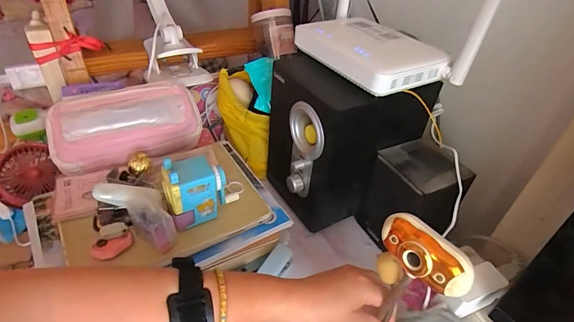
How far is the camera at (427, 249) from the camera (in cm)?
27.0
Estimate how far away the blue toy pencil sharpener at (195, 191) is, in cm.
41.9
